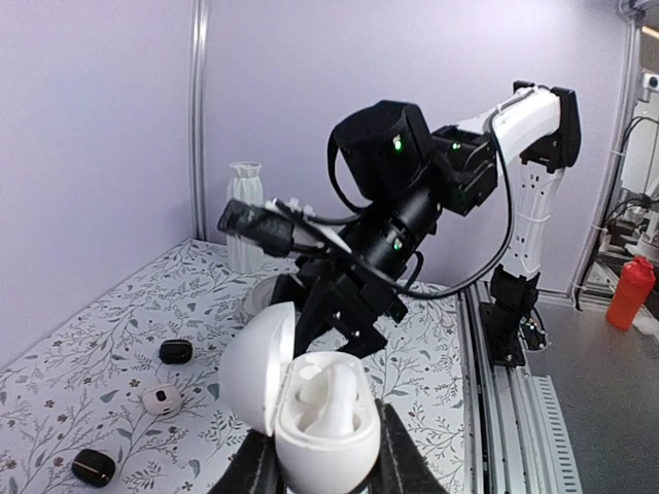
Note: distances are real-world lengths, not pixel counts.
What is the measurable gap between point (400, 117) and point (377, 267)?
11.3 cm

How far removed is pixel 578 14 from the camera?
1.684ft

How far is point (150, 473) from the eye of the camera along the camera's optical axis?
312 millimetres

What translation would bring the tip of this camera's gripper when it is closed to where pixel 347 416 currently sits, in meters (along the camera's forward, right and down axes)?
(-0.027, 0.004, -0.015)

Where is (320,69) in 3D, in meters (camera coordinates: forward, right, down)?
(0.724, -0.012, -0.387)

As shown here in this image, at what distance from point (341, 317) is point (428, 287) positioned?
1.918ft

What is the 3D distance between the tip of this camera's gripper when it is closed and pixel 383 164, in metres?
0.194

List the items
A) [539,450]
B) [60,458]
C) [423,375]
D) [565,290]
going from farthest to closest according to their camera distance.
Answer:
[565,290] → [423,375] → [539,450] → [60,458]

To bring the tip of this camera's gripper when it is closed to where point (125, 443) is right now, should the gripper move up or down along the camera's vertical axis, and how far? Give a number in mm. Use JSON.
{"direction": "down", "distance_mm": 202}

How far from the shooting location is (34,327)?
459 mm

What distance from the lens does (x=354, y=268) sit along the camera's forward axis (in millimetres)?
239

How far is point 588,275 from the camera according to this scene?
0.698 m

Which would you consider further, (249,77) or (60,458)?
(249,77)

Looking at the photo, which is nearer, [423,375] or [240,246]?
[423,375]

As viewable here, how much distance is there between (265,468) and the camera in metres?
0.066

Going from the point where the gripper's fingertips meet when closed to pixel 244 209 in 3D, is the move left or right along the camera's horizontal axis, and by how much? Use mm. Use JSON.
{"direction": "left", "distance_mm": 55}

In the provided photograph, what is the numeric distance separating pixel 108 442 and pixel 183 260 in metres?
0.515

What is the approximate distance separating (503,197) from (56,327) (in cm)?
96.1

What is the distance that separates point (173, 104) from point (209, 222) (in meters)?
0.345

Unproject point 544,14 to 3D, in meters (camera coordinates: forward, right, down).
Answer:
(0.541, 0.467, -0.486)

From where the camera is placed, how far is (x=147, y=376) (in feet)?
1.496

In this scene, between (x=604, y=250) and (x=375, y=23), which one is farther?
(x=604, y=250)

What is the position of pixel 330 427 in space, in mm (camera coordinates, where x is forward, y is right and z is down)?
(64, 1, 37)

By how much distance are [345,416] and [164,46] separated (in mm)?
853

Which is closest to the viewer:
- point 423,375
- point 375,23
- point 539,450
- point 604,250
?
point 539,450

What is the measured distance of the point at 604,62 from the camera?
0.534 meters

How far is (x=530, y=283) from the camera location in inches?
20.59
